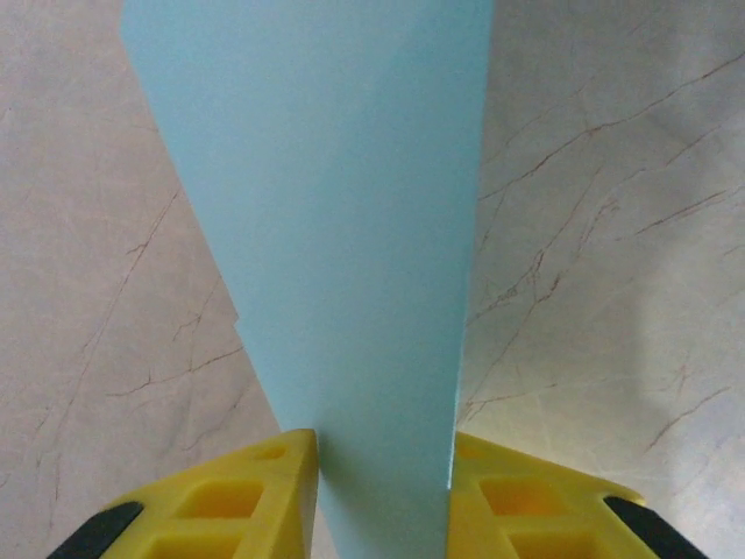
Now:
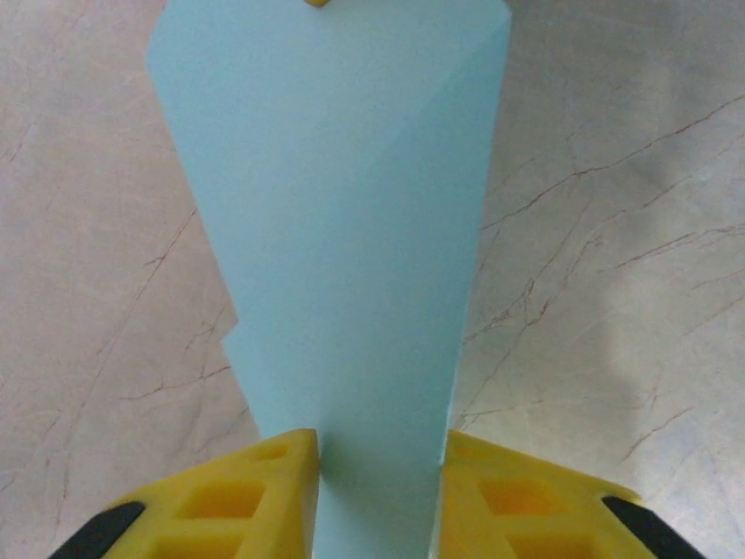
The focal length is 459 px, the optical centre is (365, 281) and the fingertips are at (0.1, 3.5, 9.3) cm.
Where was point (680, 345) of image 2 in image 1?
[711, 318]
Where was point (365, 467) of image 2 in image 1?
[366, 466]
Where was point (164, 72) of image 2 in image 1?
[139, 46]
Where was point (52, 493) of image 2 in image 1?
[44, 494]
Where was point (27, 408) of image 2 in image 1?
[15, 407]
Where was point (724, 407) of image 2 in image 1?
out of view
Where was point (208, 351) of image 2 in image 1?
[196, 342]
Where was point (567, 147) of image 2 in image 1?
[577, 101]
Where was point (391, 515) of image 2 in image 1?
[392, 514]
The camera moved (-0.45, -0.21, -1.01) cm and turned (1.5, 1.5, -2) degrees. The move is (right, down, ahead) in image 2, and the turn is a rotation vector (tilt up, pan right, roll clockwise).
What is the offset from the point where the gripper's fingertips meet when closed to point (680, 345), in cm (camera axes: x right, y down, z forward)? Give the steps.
Match in image 1: (711, 318)
Lens distortion: small
Without the rotation = (711, 318) rotated by (-1.5, -1.5, 2) degrees = (692, 341)
Parallax in x = 692 - 680 = 12 px
Pixels from centre = 692 - 365 = 327 px
Depth = (focal length * move right - pixels from centre * move ahead) / parallax = (459 * (-0.45) - 327 * (-1.01)) / 12 = (-206.55 - (-330.27)) / 12 = 123.72 / 12 = 10.3 cm
Right of the camera = (x - centre x) * depth / focal length = (680 - 365) * 10.3 / 459 = 7.1 cm
Down from the camera = (y - centre y) * depth / focal length = (345 - 281) * 10.3 / 459 = 1.4 cm
Offset = (right, down, depth) - fingertips = (7.1, 1.4, 10.3) - (0.1, 3.5, 9.3) = (7.0, -2.1, 1.0) cm
Is that point where the fingertips would close? no
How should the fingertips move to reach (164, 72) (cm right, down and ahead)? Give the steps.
Match in image 1: (139, 46)
Lens distortion: small
Without the rotation = (139, 46) rotated by (-1.5, -1.5, 2) degrees = (135, 50)
Parallax in x = 135 - 164 = -29 px
Pixels from centre = 135 - 365 = -230 px
Depth = (focal length * move right - pixels from centre * move ahead) / parallax = (459 * (-0.45) - (-230) * (-1.01)) / (-29) = (-206.55 - 232.3) / (-29) = -438.85 / (-29) = 15.1 cm
Right of the camera = (x - centre x) * depth / focal length = (164 - 365) * 15.1 / 459 = -6.6 cm
Down from the camera = (y - centre y) * depth / focal length = (72 - 281) * 15.1 / 459 = -6.9 cm
Offset = (right, down, depth) - fingertips = (-6.6, -6.9, 15.1) - (0.1, 3.5, 9.3) = (-6.7, -10.4, 5.8) cm
Is that point where the fingertips would close? no
